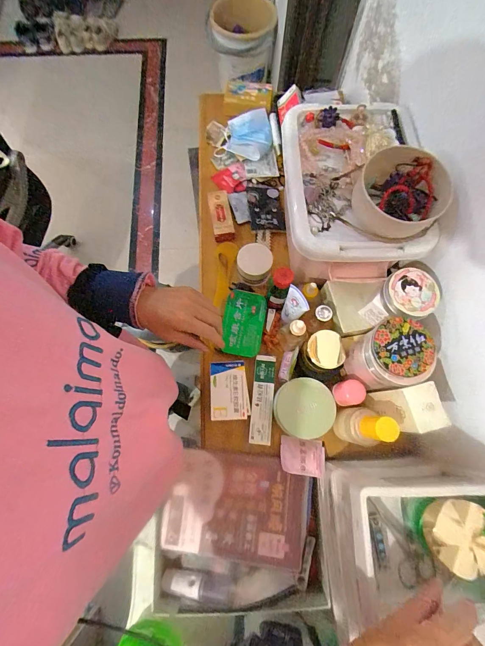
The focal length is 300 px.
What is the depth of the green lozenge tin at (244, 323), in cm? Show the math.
Endpoints: (249, 291), (237, 356)
True size ≈ 10.9 cm
Size in pixels = √((249 − 237)² + (356 − 291)²) = 66 px
Depth = focal length × true size ÷ size in pixels = 300 × 10.9 ÷ 66 = 49.5 cm
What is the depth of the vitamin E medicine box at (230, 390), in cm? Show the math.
Endpoints: (229, 361), (229, 420)
True size ≈ 9.2 cm
Size in pixels = 420 − 361 = 59 px
Depth = focal length × true size ÷ size in pixels = 300 × 9.2 ÷ 59 = 46.8 cm
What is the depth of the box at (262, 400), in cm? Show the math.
Endpoints: (266, 355), (259, 445)
True size ≈ 14.4 cm
Size in pixels = √((266 − 259)² + (445 − 355)²) = 90 px
Depth = focal length × true size ÷ size in pixels = 300 × 14.4 ÷ 90 = 48.0 cm
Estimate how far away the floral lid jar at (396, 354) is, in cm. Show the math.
Endpoints: (345, 359), (437, 359)
True size ≈ 12.4 cm
Size in pixels = 437 − 345 = 92 px
Depth = focal length × true size ÷ size in pixels = 300 × 12.4 ÷ 92 = 40.4 cm
